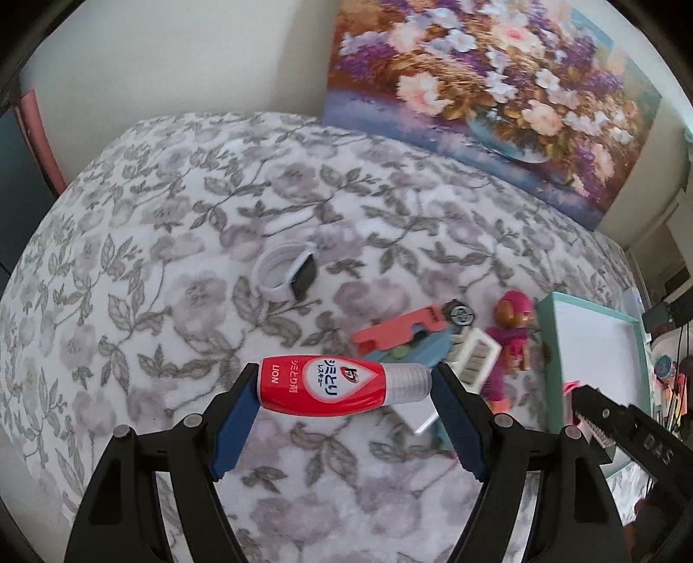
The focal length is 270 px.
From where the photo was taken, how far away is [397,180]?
12.78 inches

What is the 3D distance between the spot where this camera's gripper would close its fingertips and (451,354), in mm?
92

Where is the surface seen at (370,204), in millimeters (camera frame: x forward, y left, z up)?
(295, -30, 108)

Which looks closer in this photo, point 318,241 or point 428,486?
point 428,486

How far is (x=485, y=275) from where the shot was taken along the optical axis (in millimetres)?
267

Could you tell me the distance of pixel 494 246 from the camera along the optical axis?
0.291 m

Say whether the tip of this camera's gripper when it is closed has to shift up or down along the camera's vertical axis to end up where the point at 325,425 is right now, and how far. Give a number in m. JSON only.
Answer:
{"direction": "down", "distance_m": 0.062}

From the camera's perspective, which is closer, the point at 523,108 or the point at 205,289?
the point at 205,289

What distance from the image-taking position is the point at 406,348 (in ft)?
0.585

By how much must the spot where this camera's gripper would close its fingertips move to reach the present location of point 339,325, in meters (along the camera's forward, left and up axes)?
(0.093, 0.004, 0.012)

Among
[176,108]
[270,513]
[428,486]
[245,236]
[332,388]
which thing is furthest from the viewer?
[176,108]

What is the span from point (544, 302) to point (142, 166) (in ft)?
1.992

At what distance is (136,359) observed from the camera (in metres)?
0.181

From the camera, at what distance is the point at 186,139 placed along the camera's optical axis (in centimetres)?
34.3

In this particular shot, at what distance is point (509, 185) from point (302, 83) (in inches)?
16.58

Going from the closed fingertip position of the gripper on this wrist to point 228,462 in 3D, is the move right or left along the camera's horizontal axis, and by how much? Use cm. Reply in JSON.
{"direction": "left", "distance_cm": 3.4}

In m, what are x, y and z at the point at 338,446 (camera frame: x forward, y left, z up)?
(0.177, 0.005, -0.111)

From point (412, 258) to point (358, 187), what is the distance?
0.117 metres

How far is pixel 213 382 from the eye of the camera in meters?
0.186

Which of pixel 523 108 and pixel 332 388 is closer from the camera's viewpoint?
pixel 332 388

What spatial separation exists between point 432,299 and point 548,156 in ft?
1.204

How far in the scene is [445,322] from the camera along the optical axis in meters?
0.182

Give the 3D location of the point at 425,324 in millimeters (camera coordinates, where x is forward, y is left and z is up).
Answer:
(188, -59, -20)

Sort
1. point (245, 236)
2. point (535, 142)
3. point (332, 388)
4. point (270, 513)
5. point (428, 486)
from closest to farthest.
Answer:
point (332, 388) < point (270, 513) < point (428, 486) < point (245, 236) < point (535, 142)

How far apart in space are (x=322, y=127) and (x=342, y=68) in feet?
0.369

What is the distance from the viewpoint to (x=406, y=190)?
31.5 cm

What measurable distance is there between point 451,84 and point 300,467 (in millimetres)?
499
